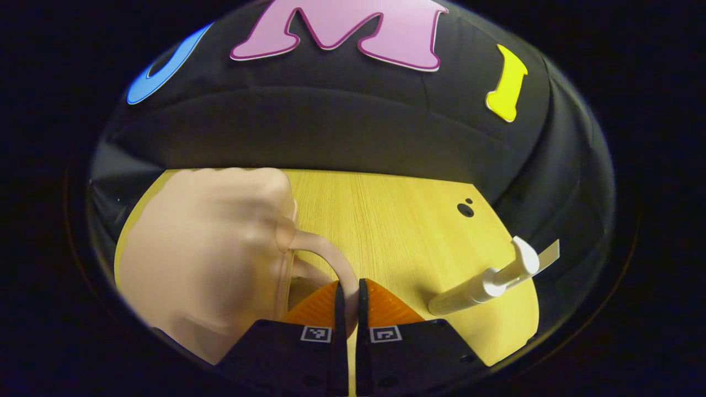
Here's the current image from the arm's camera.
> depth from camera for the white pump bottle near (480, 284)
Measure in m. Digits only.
0.132
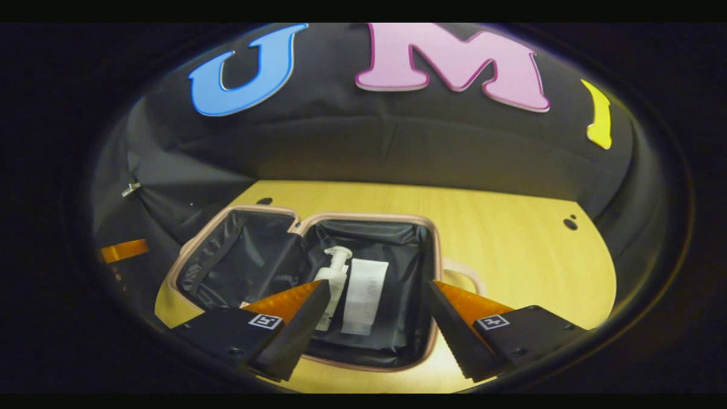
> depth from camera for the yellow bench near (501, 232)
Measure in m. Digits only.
0.319
